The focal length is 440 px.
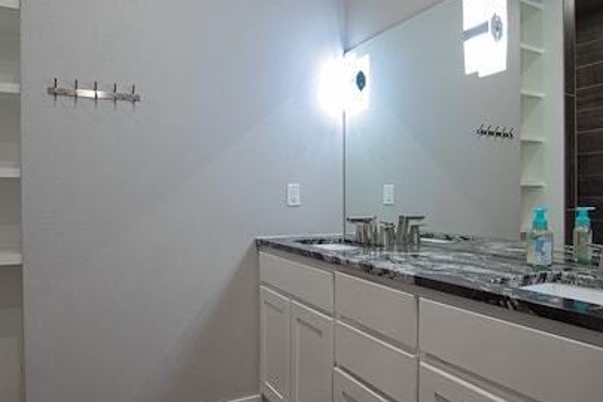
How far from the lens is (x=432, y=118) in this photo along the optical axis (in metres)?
2.09

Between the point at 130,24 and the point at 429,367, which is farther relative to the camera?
the point at 130,24

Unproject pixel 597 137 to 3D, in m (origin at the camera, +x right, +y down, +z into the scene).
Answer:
(0.95, -0.20, 1.41)

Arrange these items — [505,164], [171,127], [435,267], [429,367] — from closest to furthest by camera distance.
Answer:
[429,367], [435,267], [505,164], [171,127]

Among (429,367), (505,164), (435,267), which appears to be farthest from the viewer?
(505,164)

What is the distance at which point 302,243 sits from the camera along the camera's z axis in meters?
2.23

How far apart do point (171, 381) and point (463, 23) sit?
210 centimetres

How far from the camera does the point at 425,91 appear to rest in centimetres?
214

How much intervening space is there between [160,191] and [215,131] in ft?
1.30

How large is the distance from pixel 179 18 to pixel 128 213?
96 cm

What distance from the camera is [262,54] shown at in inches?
91.3

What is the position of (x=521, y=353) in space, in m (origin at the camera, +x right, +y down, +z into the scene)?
(0.47, 0.33, 0.94)

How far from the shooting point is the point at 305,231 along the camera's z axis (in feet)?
8.05

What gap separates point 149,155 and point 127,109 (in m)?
0.23

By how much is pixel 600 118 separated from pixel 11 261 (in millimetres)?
2242

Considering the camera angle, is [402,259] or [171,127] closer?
[402,259]

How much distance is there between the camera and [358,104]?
8.25 feet

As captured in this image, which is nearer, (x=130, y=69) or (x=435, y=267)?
(x=435, y=267)

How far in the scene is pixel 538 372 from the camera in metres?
0.90

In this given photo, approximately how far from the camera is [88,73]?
1933 mm

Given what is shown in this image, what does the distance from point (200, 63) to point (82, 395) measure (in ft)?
5.26

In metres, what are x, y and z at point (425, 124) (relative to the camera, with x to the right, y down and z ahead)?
(0.60, -0.37, 2.13)

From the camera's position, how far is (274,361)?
6.94 ft
